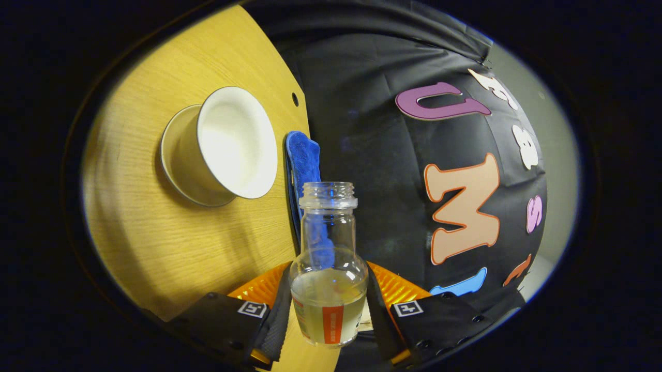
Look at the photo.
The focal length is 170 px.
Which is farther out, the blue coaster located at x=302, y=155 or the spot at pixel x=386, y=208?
The spot at pixel x=386, y=208 is further away.

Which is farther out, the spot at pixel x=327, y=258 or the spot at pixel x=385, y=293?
The spot at pixel x=327, y=258 is further away.

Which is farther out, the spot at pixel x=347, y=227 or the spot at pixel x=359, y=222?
The spot at pixel x=359, y=222 is further away.

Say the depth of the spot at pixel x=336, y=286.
Roughly 9.6cm.

